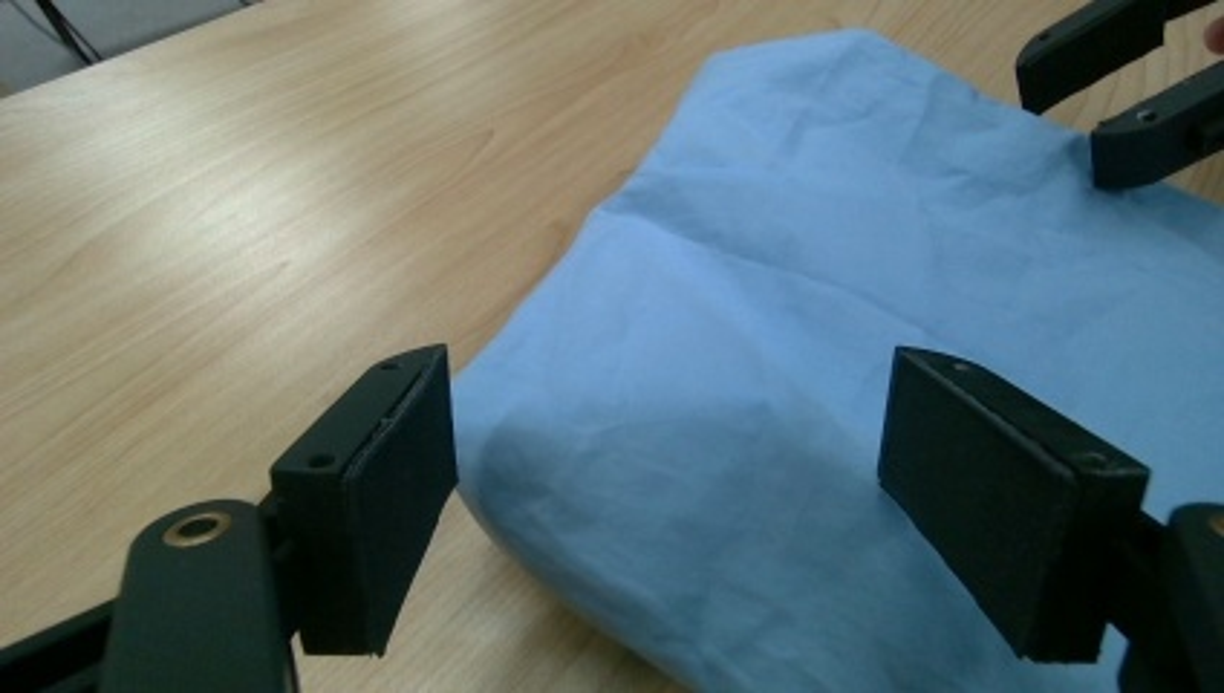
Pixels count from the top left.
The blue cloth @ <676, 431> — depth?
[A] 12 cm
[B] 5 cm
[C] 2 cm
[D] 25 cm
[A] 12 cm
